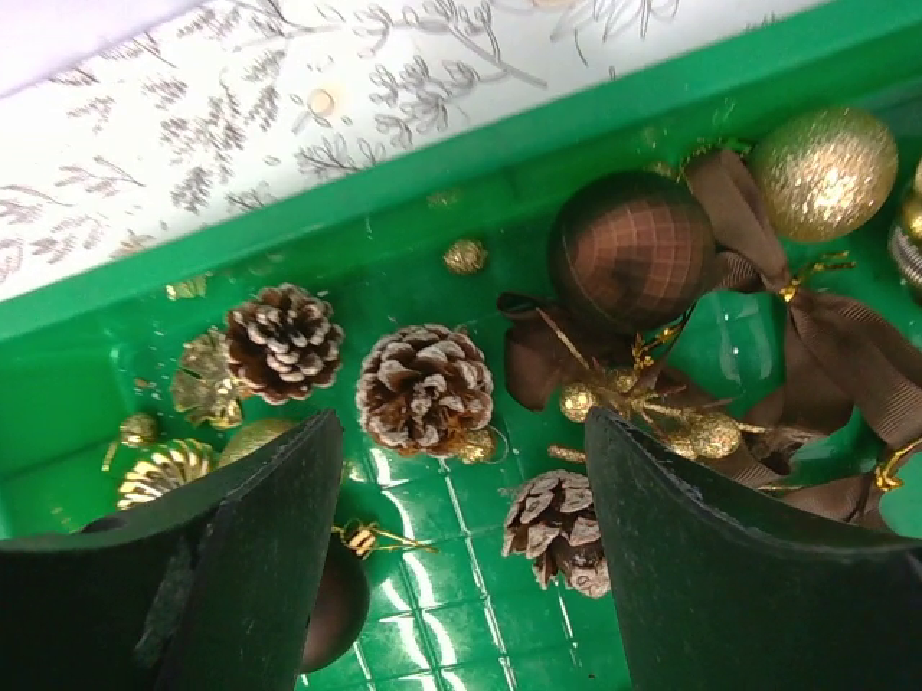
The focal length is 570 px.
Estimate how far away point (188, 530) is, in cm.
7.2
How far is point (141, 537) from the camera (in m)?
0.065
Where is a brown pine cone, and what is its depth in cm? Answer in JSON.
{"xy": [283, 337], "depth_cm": 17.6}
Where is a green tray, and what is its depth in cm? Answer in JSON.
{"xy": [463, 618], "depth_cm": 21.6}
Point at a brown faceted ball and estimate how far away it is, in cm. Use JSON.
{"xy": [631, 255], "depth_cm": 15.1}
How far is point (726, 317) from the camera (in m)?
0.189
